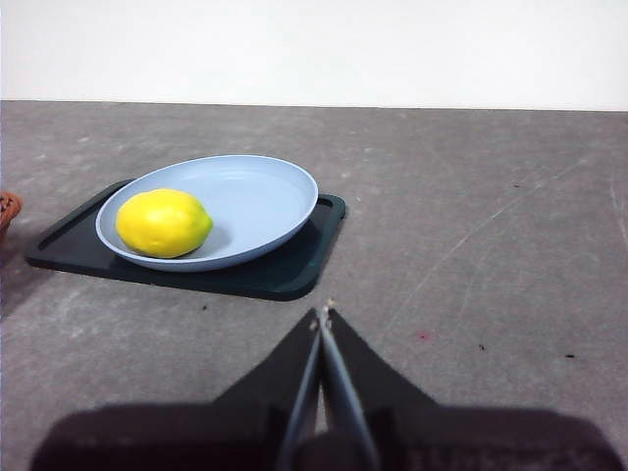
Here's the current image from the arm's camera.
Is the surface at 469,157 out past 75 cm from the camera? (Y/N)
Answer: N
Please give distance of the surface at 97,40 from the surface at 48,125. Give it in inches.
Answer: 7.1 in
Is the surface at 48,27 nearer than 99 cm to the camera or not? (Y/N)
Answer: Y
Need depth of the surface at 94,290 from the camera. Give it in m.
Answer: 0.351 m
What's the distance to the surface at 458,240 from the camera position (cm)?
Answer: 39.1 cm
